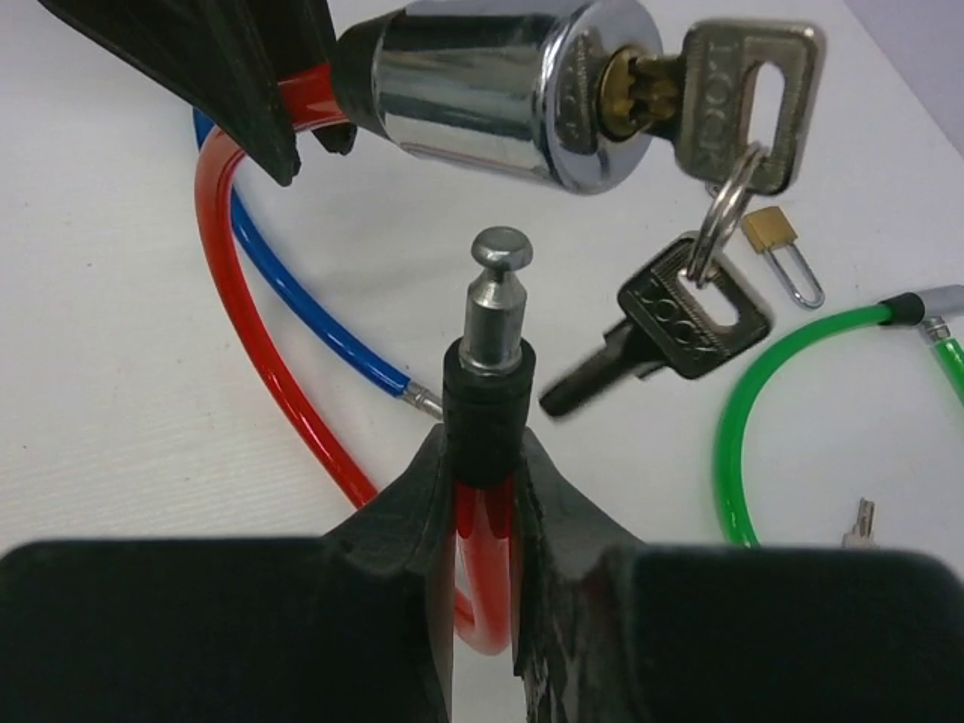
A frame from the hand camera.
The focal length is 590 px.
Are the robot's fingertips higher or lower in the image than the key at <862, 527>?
higher
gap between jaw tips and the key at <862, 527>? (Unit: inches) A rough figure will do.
11
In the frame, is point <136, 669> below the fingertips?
yes
